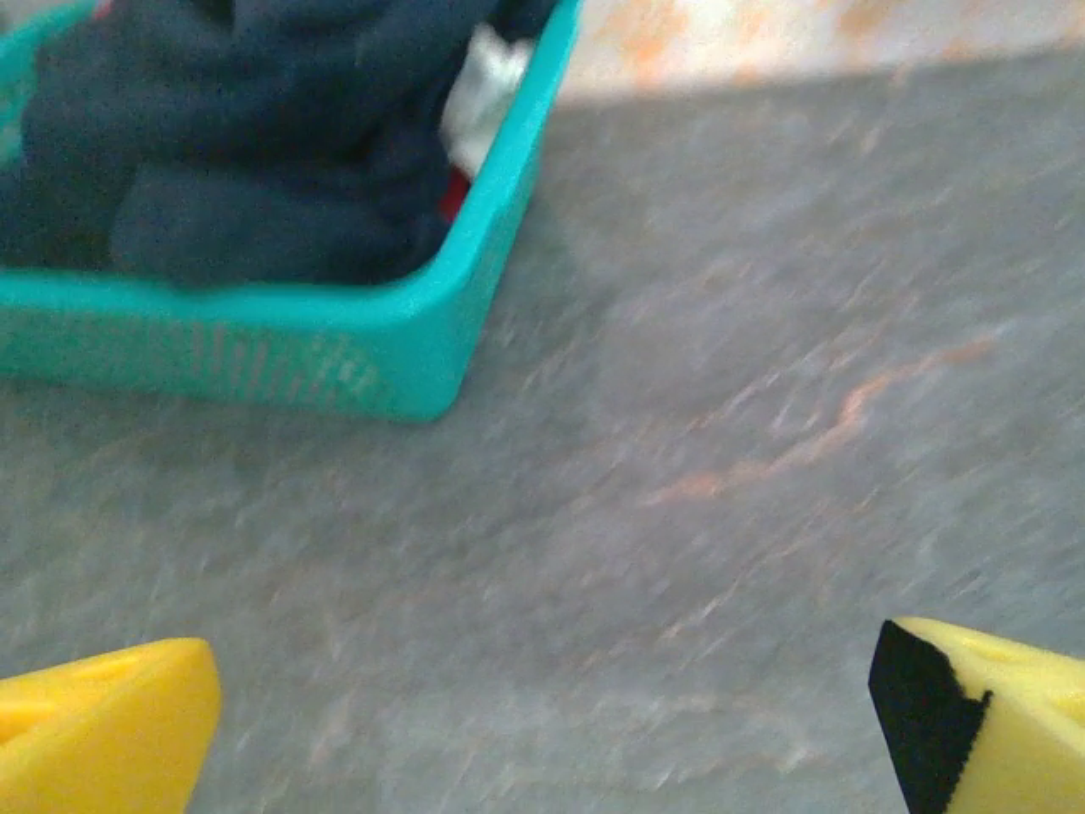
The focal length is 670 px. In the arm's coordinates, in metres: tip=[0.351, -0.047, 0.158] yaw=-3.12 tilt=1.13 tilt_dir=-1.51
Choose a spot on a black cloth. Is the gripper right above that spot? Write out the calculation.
Black cloth: pixel (221, 143)
Spot straight below the gripper: (594, 811)
Offset right in the picture ≈ -0.102 m
Offset up in the picture ≈ 0.166 m
Picture right, in the arm's axes = (cos(yaw), sin(yaw)) = (cos(-3.12), sin(-3.12)) = (-1.000, -0.022)
Picture up, in the arm's axes = (-sin(yaw), cos(yaw)) = (0.022, -1.000)
Move = offset right × picture right + offset up × picture up = -0.102 × (-1.000, -0.022) + 0.166 × (0.022, -1.000) = (0.106, -0.164) m
Goal = tip + move = (0.351, -0.047) + (0.106, -0.164) = (0.457, -0.211) m
Length of the move = √(0.106² + (-0.164)²) = 0.195 m
Lined up (within 0.02 m)? 0.195 ≥ 0.02, so no
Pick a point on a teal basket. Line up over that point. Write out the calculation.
Teal basket: pixel (382, 351)
Spot straight below the gripper: (594, 811)
Offset right in the picture ≈ -0.067 m
Offset up in the picture ≈ 0.139 m
Picture right, in the arm's axes = (cos(yaw), sin(yaw)) = (cos(-3.12), sin(-3.12)) = (-1.000, -0.022)
Picture up, in the arm's axes = (-sin(yaw), cos(yaw)) = (0.022, -1.000)
Move = offset right × picture right + offset up × picture up = -0.067 × (-1.000, -0.022) + 0.139 × (0.022, -1.000) = (0.070, -0.138) m
Goal = tip + move = (0.351, -0.047) + (0.070, -0.138) = (0.421, -0.185) m
Length of the move = √(0.070² + (-0.138)²) = 0.155 m
Lined up to begin with (within 0.02 m)? 0.155 ≥ 0.02, so no
